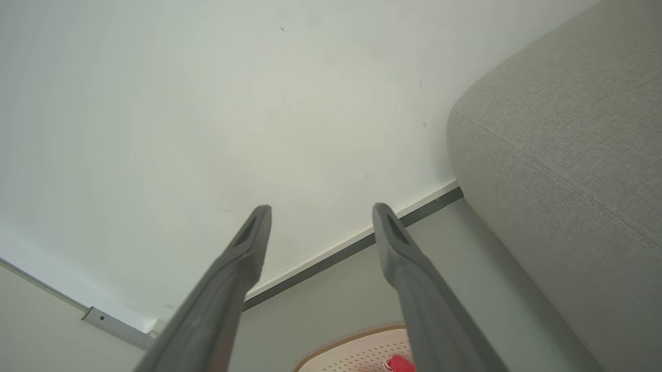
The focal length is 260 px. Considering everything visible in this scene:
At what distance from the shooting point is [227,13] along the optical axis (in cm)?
46.3

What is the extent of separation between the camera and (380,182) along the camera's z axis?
0.67 m

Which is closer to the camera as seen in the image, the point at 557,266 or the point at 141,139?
the point at 557,266

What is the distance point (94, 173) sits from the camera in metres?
0.61

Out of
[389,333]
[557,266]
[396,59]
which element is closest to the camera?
[557,266]

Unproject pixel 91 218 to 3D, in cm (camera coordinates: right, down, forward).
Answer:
(-65.2, 9.4, 67.5)

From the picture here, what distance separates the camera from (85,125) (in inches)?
21.64

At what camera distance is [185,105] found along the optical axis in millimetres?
542

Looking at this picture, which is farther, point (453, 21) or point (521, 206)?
point (453, 21)

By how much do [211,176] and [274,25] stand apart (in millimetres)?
372

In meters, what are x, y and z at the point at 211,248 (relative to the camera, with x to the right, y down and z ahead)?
(-0.350, 0.189, 0.747)

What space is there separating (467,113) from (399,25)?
22.4 centimetres

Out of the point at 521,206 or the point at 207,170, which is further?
the point at 207,170

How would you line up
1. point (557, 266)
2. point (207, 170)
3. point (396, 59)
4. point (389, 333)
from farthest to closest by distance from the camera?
point (207, 170) > point (396, 59) > point (389, 333) > point (557, 266)

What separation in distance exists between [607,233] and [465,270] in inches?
15.20

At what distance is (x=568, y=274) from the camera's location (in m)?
0.25

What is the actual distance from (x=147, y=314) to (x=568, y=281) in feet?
3.79

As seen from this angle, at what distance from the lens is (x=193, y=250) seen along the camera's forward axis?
750 millimetres

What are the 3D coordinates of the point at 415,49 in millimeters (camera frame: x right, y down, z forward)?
(172, -271, 509)

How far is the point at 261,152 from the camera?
0.60 m

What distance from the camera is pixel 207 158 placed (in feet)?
1.99

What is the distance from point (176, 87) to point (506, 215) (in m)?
0.64

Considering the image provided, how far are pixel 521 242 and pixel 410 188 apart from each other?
0.35m
